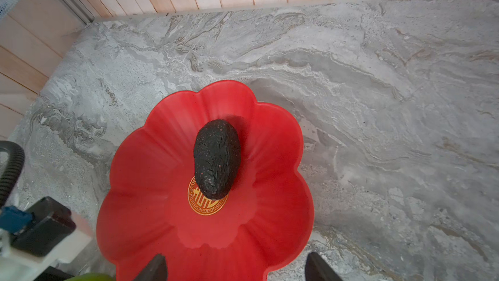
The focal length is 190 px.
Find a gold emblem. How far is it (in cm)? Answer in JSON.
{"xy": [207, 207], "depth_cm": 24.8}
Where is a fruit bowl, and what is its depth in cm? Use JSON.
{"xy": [284, 223], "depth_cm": 18.6}
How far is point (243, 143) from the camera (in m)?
0.255
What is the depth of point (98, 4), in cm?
56.6
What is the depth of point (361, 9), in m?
0.287
